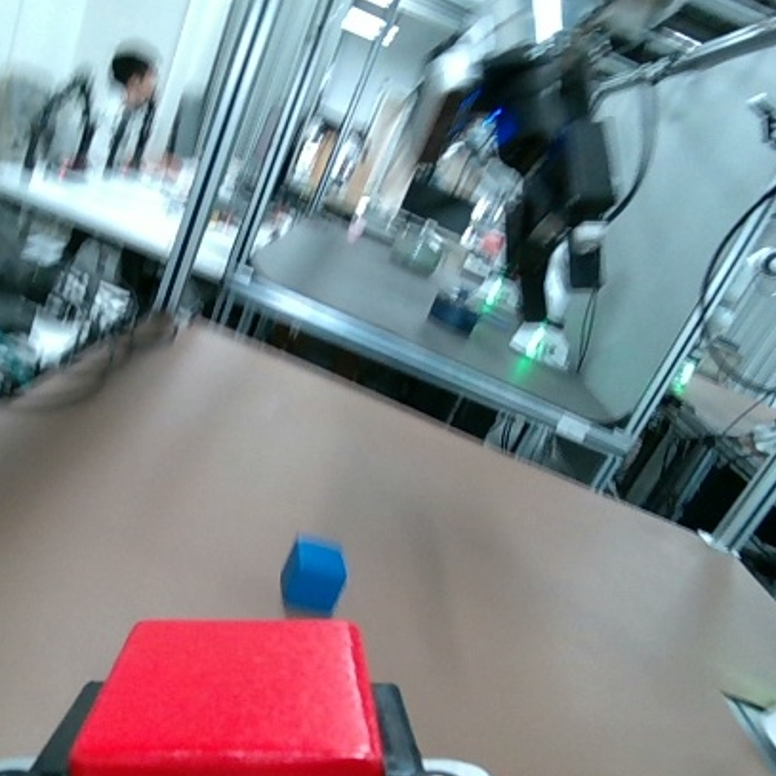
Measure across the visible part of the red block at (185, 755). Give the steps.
Physical size ~ 4.9 cm
Edges: (71, 755), (382, 755)
Apparent size = 382 - 71 = 311 px
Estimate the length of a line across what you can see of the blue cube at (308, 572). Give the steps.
Physical size ~ 6.1 cm
Edges: (284, 566), (344, 583)
Apparent size = sqrt((344 - 284)**2 + (583 - 566)**2) = 62 px
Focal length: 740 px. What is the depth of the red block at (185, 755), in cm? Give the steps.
Depth = focal length * physical size / apparent size = 740 * 4.9 / 311 = 11.7 cm
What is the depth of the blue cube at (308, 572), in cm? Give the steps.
Depth = focal length * physical size / apparent size = 740 * 6.1 / 62 = 72.8 cm
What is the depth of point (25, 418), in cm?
84.8
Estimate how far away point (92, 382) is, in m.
1.006
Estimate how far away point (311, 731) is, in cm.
11.8
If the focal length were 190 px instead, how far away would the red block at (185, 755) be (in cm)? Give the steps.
Depth = focal length * physical size / apparent size = 190 * 4.9 / 311 = 3.0 cm
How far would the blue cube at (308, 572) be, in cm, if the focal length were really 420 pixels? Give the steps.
Depth = focal length * physical size / apparent size = 420 * 6.1 / 62 = 41.3 cm
